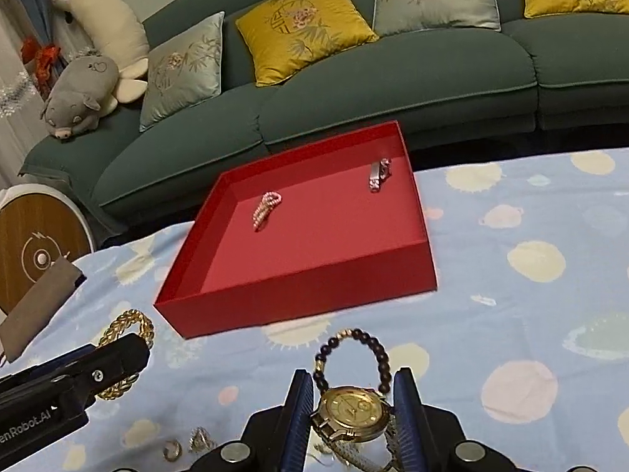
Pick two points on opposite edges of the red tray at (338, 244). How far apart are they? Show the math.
Actual span ≈ 25.3 cm
Opposite edges: (177, 254), (420, 204)
Span in the image = √((420 − 177)² + (254 − 204)²) = 248 px
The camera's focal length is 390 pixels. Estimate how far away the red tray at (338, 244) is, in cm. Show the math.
Distance from the camera = focal length × actual span ÷ span in the image = 390 × 25.3 ÷ 248 = 39.8 cm
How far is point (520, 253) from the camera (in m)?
0.288
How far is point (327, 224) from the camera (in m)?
0.402
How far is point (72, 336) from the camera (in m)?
0.416
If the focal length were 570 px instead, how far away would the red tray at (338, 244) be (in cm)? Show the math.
Distance from the camera = focal length × actual span ÷ span in the image = 570 × 25.3 ÷ 248 = 58.1 cm
